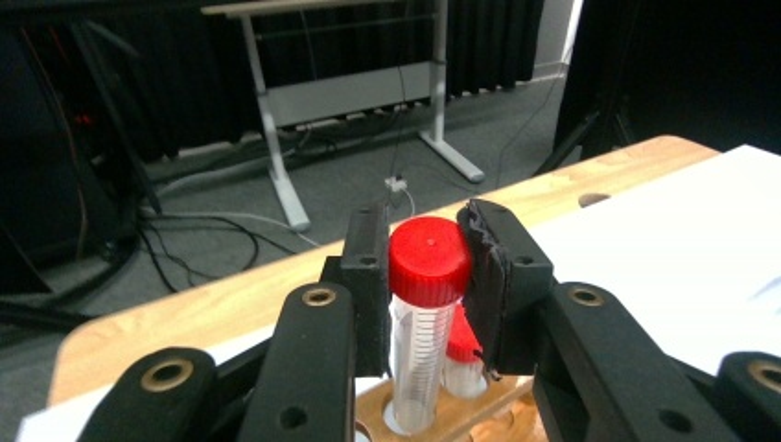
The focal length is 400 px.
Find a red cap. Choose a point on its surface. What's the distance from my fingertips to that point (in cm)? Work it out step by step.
Where the fingertips would meet: at (424, 247), depth ≈ 11.4 cm
Red cap: at (430, 266), depth ≈ 8.0 cm
Ahead = object depth − fingertip depth = 8.0 − 11.4 = -3.4 cm
Right of the fingertips ≈ -0.2 cm
Down from the fingertips ≈ 0.1 cm
Total distance = √(ahead² + right² + down²) = √((-3.4)² + (-0.2)² + 0.1²) = 3.4 cm
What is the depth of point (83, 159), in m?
1.12
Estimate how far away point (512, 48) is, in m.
2.32
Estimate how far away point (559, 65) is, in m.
2.63
